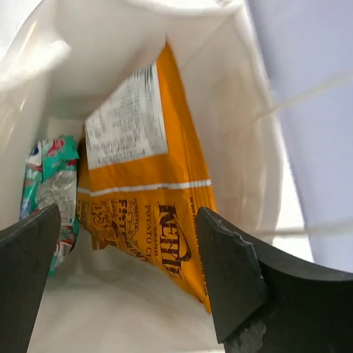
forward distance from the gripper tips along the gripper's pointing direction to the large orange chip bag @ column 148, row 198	4.2 centimetres.
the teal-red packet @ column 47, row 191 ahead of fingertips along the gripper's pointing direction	10.1 centimetres.
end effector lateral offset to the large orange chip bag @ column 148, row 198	1.2 centimetres to the right.
